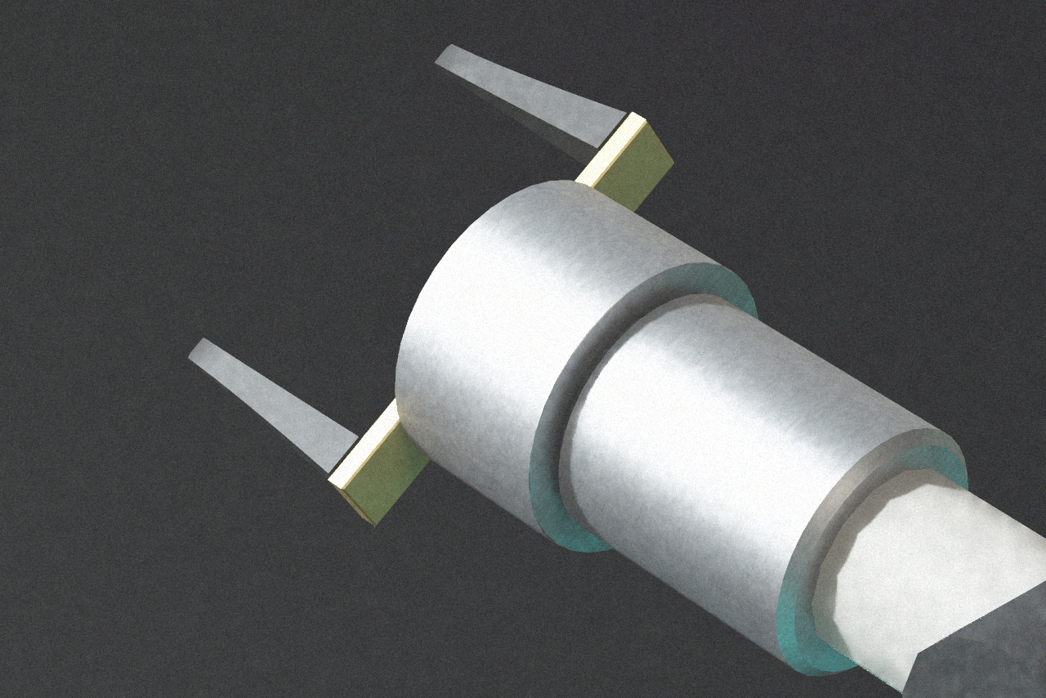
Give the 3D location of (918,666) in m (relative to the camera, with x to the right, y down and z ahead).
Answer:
(0.090, 0.072, 0.926)

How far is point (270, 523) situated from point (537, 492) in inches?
53.46

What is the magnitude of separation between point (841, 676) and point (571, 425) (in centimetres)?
128.6

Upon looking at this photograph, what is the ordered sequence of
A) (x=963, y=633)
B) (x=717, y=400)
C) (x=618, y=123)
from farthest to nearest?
(x=618, y=123), (x=717, y=400), (x=963, y=633)

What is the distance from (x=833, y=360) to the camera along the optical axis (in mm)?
2497

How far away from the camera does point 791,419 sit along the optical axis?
3.168 feet

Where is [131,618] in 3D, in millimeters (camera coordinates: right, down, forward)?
(-219, 150, 2280)

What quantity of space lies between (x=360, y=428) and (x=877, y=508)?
4.869 ft

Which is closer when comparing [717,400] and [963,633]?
[963,633]

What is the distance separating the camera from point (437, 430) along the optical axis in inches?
40.22

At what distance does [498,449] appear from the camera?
1004 millimetres

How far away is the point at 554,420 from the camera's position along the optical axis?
996 millimetres

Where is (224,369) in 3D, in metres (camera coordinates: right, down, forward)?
(-0.079, 0.005, 1.073)

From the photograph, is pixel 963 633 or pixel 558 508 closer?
pixel 963 633

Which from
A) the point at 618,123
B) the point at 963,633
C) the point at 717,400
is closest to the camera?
the point at 963,633

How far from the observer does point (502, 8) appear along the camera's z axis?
2818 mm

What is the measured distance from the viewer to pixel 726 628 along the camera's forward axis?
90.12 inches

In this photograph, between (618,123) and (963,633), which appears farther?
(618,123)

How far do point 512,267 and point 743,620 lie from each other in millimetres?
107

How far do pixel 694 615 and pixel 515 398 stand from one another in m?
1.312

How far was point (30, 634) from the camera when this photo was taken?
89.23 inches

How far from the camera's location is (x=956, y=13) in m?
2.831

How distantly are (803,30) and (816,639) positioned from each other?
1.863 m
